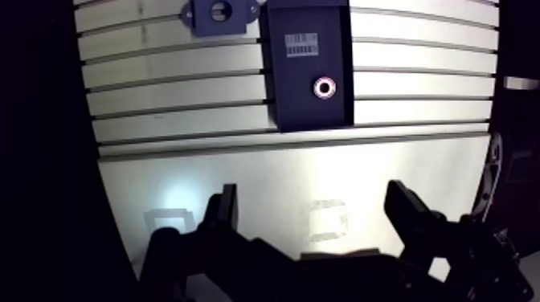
**Range to the smooth plate at pixel 240,173, in cm? Digits only. Not visible? Then just say "NOT_FOUND".**
53.3

**Give the depth of the dark rectangular tray relative to the camera. [cm] Digits only. Not visible? Then just say "NOT_FOUND".**
49.6

**How far away does the small silver bearing sit from the point where this was shot, in cm? Digits only. Not visible? Then just say "NOT_FOUND".**
48.2

**How far is the point at 464,99 from where the picture was taken, in cm? Digits only.**
50.9

